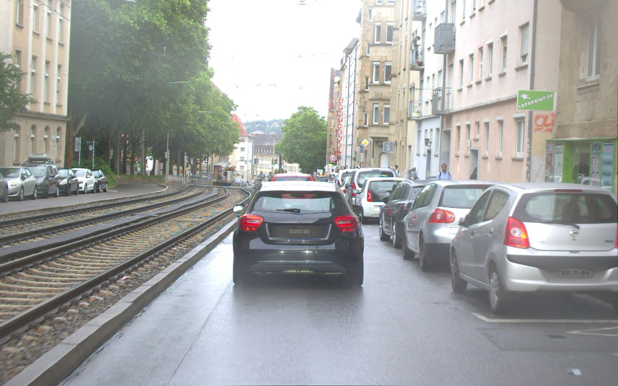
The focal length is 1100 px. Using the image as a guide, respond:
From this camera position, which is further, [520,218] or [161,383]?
[520,218]

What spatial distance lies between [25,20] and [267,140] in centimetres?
5284

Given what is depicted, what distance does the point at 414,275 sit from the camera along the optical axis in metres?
17.0

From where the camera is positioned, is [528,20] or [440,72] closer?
[528,20]

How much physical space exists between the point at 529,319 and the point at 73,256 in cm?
941

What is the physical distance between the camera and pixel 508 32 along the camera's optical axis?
37.3 meters

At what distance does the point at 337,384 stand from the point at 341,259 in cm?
608

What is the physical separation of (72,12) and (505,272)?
6794 centimetres

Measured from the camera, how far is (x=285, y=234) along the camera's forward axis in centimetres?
1379

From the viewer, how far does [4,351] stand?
9116 mm

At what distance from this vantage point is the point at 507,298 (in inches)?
473

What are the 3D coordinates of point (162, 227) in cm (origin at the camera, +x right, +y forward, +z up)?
(-384, 2928, -103)

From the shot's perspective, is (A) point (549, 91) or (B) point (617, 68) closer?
(B) point (617, 68)

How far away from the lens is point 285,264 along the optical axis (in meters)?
14.0

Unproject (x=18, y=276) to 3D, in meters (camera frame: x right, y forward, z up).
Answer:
(-4.05, 15.48, -1.22)

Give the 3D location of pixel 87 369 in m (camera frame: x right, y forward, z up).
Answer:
(-1.68, 8.43, -1.37)

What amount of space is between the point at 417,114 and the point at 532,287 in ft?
183

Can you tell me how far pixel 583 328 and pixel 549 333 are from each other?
58 centimetres

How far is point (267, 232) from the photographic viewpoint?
556 inches

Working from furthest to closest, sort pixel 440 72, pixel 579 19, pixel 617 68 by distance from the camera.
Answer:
pixel 440 72
pixel 579 19
pixel 617 68

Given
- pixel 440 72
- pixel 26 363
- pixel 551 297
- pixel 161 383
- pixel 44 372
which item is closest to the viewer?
pixel 44 372

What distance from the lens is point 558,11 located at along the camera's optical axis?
31.0 meters

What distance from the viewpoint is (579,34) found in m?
27.3
